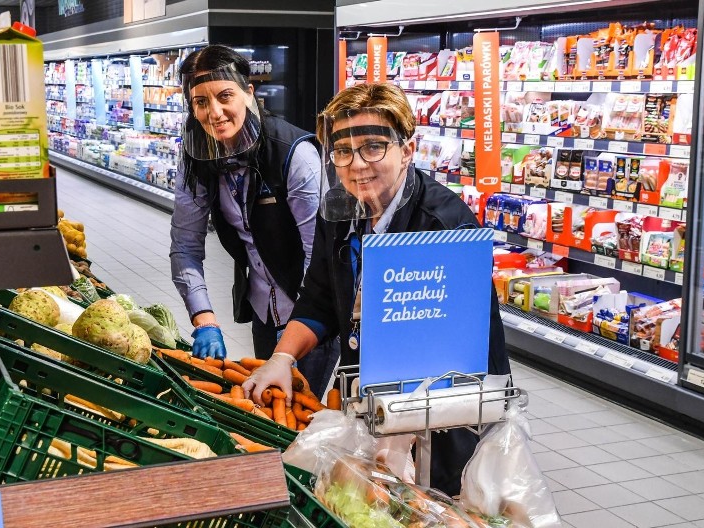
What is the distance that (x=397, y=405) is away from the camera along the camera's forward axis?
158cm

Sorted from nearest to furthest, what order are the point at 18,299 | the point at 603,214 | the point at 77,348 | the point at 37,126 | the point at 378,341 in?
the point at 37,126 < the point at 378,341 < the point at 77,348 < the point at 18,299 < the point at 603,214

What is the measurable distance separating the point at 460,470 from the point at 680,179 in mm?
3467

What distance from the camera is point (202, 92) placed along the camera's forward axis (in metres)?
2.92

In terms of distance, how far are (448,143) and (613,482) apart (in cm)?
357

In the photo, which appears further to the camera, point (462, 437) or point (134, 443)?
point (462, 437)

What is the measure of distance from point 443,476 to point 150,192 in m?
11.4

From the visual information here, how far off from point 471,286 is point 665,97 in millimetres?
3875

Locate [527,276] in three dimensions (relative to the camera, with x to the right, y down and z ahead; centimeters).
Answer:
(115, 8, 614)

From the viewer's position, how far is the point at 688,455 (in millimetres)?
4355

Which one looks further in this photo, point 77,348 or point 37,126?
point 77,348

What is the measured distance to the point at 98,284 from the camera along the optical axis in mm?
4018

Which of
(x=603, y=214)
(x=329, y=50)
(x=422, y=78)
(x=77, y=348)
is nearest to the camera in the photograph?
(x=77, y=348)

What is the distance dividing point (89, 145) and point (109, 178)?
6.98 feet

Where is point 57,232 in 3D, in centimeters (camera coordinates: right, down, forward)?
(-38, -4, 120)

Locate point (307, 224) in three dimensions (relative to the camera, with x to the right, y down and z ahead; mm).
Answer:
(-148, -132, 3096)

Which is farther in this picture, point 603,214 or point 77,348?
point 603,214

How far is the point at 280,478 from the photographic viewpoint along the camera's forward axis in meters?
1.13

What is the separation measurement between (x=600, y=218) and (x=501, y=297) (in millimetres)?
948

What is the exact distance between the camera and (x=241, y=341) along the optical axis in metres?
6.12

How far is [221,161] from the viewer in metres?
3.05

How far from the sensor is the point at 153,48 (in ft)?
39.2

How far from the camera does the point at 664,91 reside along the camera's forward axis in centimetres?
493
